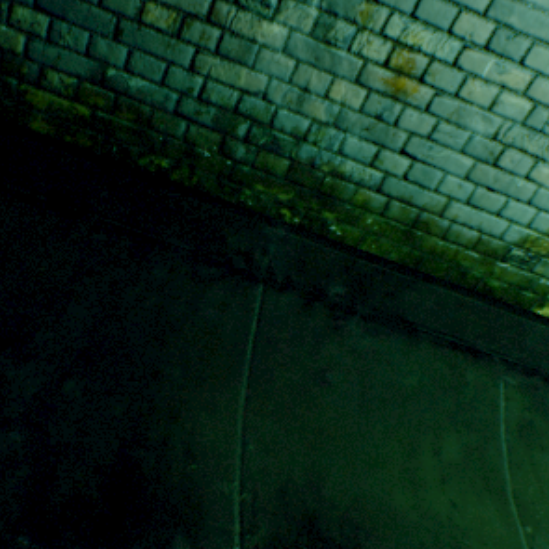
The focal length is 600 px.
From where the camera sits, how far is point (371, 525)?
7.35 ft

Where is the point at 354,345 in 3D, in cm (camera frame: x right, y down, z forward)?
(34, 33, 275)

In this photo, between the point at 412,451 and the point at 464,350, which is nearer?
the point at 412,451

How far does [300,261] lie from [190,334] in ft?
2.07

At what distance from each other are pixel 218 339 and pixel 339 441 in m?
0.65

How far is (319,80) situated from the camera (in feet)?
8.05

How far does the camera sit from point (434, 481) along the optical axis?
255 centimetres

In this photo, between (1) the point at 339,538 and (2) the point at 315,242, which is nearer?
(1) the point at 339,538

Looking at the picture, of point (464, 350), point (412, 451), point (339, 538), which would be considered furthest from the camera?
point (464, 350)

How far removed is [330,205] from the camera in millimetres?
2741

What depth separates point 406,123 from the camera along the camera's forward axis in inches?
102

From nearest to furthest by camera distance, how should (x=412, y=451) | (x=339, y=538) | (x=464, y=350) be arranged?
(x=339, y=538)
(x=412, y=451)
(x=464, y=350)

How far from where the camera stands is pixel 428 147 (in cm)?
264

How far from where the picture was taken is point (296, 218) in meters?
2.76

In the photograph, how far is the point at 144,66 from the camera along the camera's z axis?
235 centimetres

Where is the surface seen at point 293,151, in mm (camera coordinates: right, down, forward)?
(55, -507, 2594)

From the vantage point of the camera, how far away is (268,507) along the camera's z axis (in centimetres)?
209

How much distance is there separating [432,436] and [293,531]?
0.90m

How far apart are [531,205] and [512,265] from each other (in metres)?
0.30

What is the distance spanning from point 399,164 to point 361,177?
157 millimetres

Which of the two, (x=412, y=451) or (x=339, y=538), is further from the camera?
(x=412, y=451)

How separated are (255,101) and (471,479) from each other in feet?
6.00

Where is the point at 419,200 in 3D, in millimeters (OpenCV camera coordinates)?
(604, -312, 2767)
